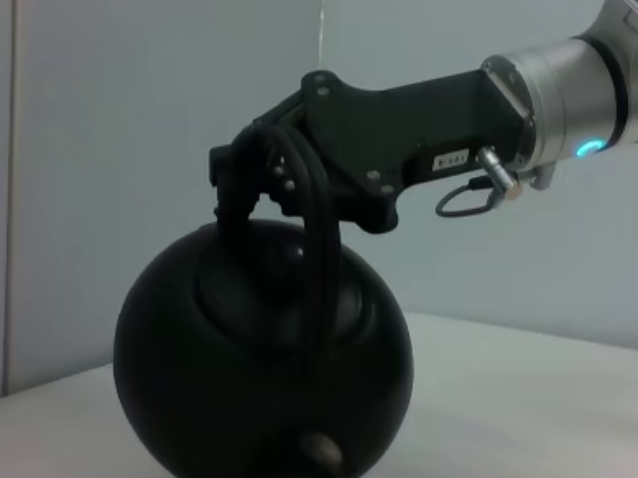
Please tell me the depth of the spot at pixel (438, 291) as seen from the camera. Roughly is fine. It's about 94cm away.
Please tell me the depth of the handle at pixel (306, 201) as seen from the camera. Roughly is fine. It's about 39cm away.
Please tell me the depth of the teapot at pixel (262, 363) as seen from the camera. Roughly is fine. It's about 38cm away.
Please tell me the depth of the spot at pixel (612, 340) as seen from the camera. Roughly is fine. It's about 88cm away.
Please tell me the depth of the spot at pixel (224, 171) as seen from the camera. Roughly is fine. It's about 42cm away.
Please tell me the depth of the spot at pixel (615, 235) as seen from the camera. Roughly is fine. It's about 87cm away.
